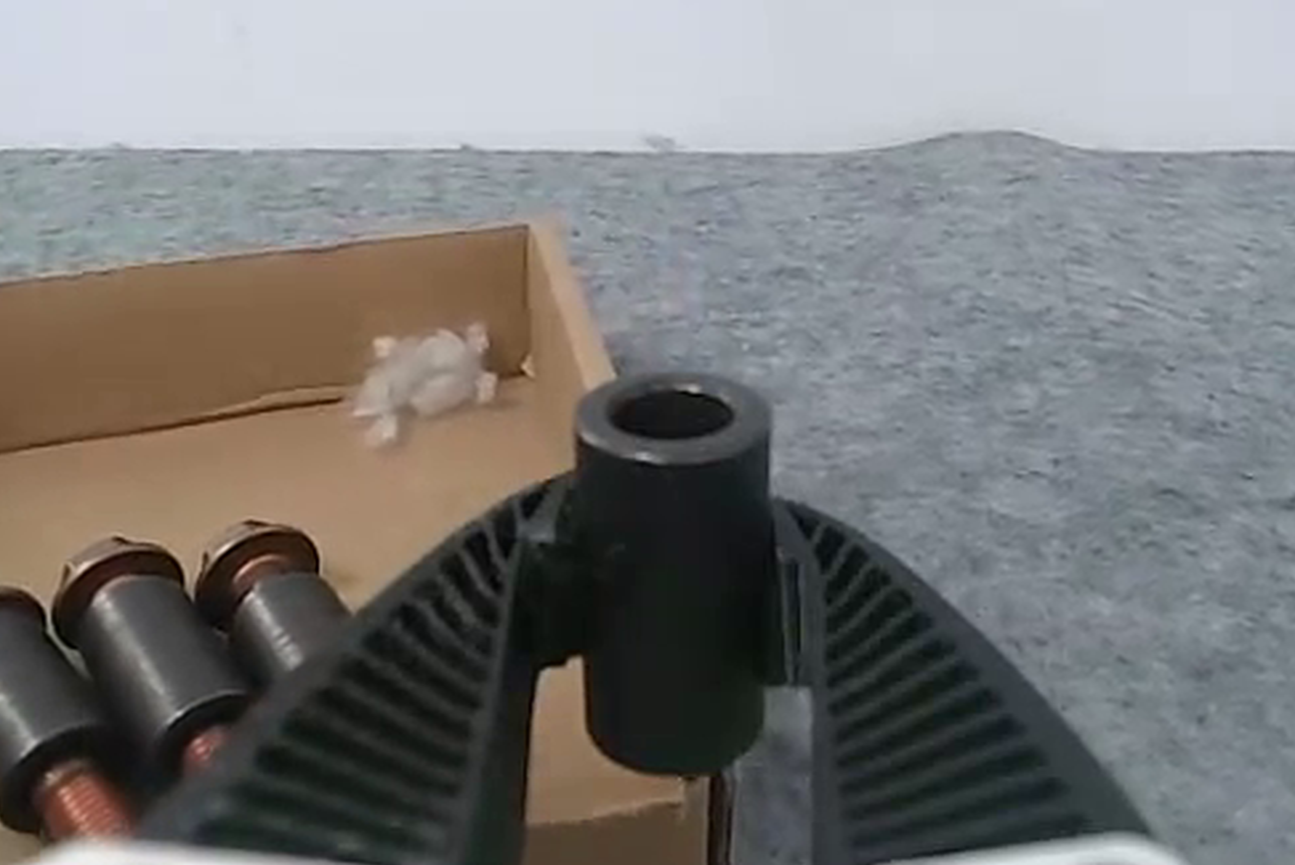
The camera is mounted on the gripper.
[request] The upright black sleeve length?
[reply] 4.0 centimeters
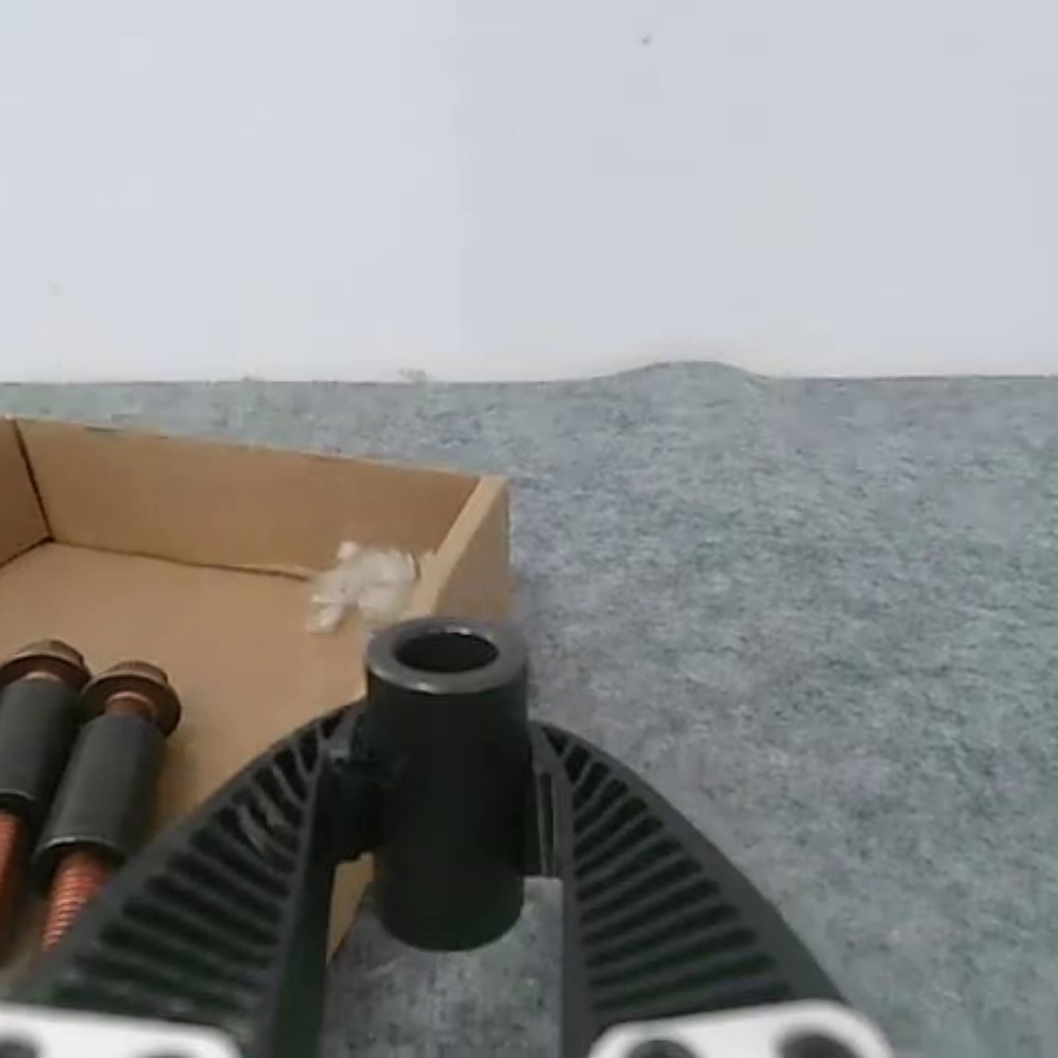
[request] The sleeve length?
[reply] 3.8 centimeters
